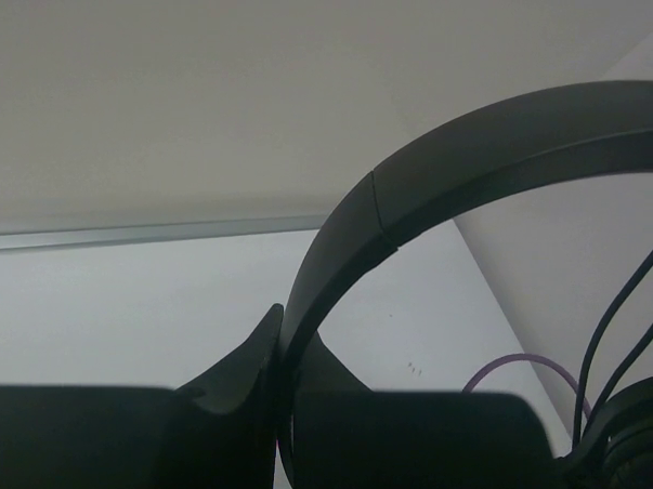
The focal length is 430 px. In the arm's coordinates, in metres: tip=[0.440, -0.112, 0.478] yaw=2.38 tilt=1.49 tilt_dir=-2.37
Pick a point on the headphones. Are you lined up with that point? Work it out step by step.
Headphones: at (572, 132)
Spot straight below the gripper: (289, 311)
Gap right in the picture ≈ 0.006 m
Gap up in the picture ≈ -0.018 m (measured parallel to the ground, though from here the point appears above the landing spot)
Picture right, in the arm's axes = (cos(yaw), sin(yaw)) = (cos(2.38), sin(2.38)) = (-0.724, 0.690)
Picture up, in the arm's axes = (-sin(yaw), cos(yaw)) = (-0.690, -0.724)
Move = gap right × picture right + gap up × picture up = 0.006 × (-0.724, 0.690) + (-0.018) × (-0.690, -0.724) = (0.008, 0.017) m
Target = tip + move = (0.440, -0.112) + (0.008, 0.017) = (0.448, -0.095) m
Distance to move = √(0.008² + 0.017²) = 0.019 m
Lined up (within 0.02 m)? 0.019 < 0.02, so yes
